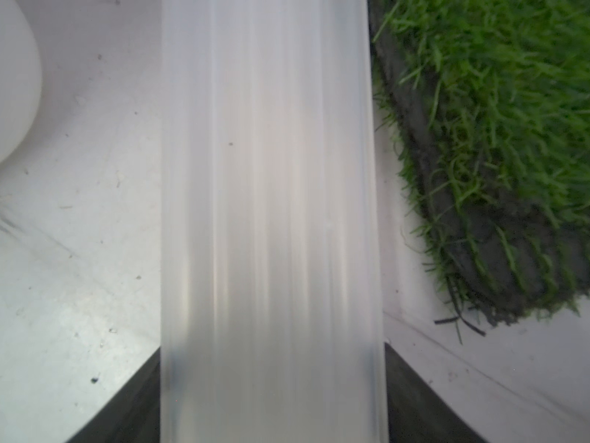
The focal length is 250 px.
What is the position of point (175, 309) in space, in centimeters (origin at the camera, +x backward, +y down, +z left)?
(-9.6, 3.3, 4.8)

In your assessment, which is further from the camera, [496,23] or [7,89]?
[496,23]

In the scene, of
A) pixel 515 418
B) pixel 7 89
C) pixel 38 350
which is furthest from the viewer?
pixel 515 418

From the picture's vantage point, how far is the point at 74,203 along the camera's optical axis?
0.298 feet

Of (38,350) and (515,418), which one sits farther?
(515,418)

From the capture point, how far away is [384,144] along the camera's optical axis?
0.113 m

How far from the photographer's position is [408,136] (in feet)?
0.354

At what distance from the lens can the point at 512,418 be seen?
12.1 centimetres

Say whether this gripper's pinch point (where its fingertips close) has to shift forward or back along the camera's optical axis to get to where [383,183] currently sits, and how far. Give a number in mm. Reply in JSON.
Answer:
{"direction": "forward", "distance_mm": 18}

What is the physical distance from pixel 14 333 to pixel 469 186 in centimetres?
18.4

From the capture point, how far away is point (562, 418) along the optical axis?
125 mm

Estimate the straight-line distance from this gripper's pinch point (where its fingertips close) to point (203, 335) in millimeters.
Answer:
29

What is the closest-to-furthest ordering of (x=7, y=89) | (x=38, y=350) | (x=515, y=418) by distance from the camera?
(x=7, y=89) → (x=38, y=350) → (x=515, y=418)

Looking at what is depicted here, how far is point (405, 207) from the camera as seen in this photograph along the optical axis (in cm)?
11.5

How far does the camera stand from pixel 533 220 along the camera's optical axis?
106mm

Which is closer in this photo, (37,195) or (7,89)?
(7,89)

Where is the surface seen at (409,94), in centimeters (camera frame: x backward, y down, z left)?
(-10.2, -4.7, -4.5)

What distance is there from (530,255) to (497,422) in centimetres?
7.1

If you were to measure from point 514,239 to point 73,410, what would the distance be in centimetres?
18.4

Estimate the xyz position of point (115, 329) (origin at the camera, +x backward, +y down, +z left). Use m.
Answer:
(-0.093, 0.040, 0.072)

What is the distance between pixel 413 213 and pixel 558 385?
9.8cm

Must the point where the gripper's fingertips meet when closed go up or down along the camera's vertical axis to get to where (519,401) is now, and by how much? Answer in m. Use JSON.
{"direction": "down", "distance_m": 0.026}

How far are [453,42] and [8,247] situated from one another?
187 millimetres

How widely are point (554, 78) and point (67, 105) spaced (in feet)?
0.630

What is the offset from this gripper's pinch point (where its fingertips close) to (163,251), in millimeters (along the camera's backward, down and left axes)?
(-1, -37, 45)

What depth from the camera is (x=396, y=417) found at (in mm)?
81

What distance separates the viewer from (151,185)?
3.80 inches
